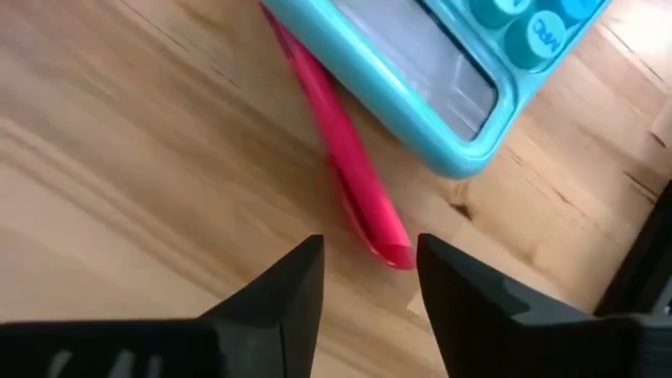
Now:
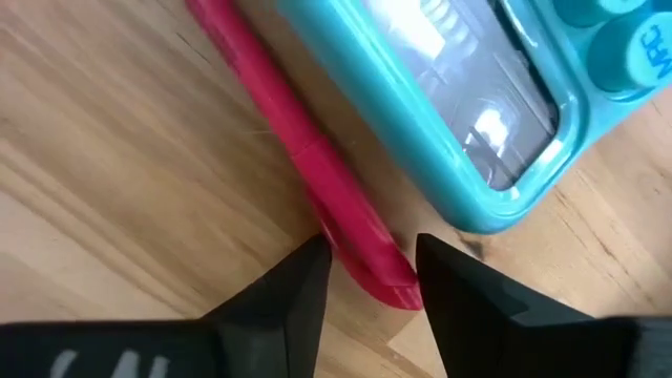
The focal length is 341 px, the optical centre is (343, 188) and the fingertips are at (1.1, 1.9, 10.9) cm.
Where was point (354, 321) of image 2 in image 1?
[375, 289]
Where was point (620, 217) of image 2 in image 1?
[565, 170]
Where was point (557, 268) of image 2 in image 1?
[530, 219]
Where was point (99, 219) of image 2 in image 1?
[152, 221]
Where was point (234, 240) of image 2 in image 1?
[270, 228]
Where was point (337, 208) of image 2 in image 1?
[351, 184]
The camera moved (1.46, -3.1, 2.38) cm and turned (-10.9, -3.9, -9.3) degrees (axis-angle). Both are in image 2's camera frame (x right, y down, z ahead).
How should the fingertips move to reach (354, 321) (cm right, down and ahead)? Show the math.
Match in image 1: (375, 289)
Lens distortion: small
Without the rotation = (375, 289) rotated by (10.9, 3.9, 9.3) degrees = (386, 228)
Parallax in y = 228 - 321 = -93 px
Pixels from centre = 228 - 188 = 40 px
Depth = (focal length * move down - pixels from centre * move ahead) / parallax = (341 * (-3.1) - 40 * 2.38) / (-93) = (-1057.1 - 95.2) / (-93) = -1152.3 / (-93) = 12.4 cm
Right of the camera = (x - centre x) * depth / focal length = (354 - 343) * 12.4 / 341 = 0.4 cm
Down from the camera = (y - centre y) * depth / focal length = (321 - 188) * 12.4 / 341 = 4.8 cm
From the fingertips = (right, down, depth) - fingertips = (0.4, 4.8, 12.4) - (1.1, 1.9, 10.9) = (-0.7, 2.9, 1.5) cm
Is that point where the fingertips would close? no
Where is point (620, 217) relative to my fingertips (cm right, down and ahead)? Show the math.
Match in image 1: (565, 170)
Lens distortion: small
Without the rotation = (565, 170) rotated by (10.9, 3.9, 9.3) degrees = (610, 142)
Parallax in y = 142 - 217 = -75 px
Pixels from centre = 142 - 188 = -46 px
Depth = (focal length * move down - pixels from centre * move ahead) / parallax = (341 * (-3.1) - (-46) * 2.38) / (-75) = (-1057.1 - (-109.48)) / (-75) = -947.62 / (-75) = 12.6 cm
Right of the camera ~ 10.4 cm
Down from the camera ~ 1.1 cm
From the fingertips = (right, down, depth) - fingertips = (10.4, 1.1, 12.6) - (1.1, 1.9, 10.9) = (9.3, -0.8, 1.7) cm
Is that point where the fingertips would close? no
